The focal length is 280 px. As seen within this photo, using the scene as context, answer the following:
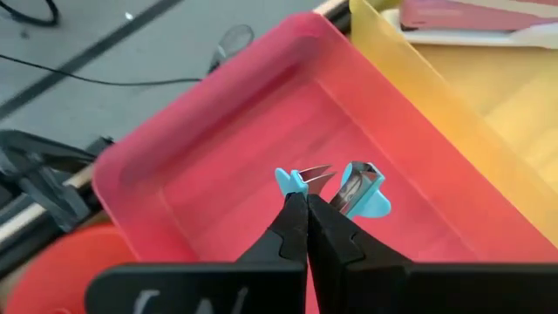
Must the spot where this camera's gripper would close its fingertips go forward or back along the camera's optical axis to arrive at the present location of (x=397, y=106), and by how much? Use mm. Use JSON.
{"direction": "forward", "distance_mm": 77}

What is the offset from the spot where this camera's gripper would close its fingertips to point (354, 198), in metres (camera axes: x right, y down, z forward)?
(0.023, -0.001, 0.019)

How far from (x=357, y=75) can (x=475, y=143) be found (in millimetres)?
90

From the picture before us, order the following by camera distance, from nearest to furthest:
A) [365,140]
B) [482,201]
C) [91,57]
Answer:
[482,201] < [365,140] < [91,57]

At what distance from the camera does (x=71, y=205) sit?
0.718ft

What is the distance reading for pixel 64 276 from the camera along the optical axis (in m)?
0.200

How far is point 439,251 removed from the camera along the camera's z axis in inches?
8.29

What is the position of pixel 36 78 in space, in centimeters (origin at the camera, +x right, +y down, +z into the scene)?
(-109.7, -36.5, 124.9)

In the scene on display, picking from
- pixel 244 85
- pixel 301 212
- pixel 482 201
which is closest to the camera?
pixel 301 212

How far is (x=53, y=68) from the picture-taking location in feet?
4.120

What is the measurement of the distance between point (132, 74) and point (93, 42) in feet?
0.888

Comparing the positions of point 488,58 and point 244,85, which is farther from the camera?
point 488,58

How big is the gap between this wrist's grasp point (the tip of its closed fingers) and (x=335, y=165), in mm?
127

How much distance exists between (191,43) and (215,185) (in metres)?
1.190

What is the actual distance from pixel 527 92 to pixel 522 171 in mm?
116

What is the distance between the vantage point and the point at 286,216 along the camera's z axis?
83 mm

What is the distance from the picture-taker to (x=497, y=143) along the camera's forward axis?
166 millimetres

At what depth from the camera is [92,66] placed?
4.080 ft

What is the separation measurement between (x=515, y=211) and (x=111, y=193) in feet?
0.796

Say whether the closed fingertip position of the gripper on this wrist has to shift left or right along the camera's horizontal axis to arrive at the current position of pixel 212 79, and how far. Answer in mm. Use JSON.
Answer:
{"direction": "left", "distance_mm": 56}

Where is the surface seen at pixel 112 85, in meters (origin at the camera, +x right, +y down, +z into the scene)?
(-0.735, -0.320, 1.216)

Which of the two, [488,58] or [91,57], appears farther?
[91,57]

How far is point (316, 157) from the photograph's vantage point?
0.233 meters

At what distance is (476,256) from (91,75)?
4.890ft

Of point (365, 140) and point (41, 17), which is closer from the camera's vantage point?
point (365, 140)

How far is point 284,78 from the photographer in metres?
0.243

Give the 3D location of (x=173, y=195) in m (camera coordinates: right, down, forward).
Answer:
(-0.089, 0.030, 0.233)
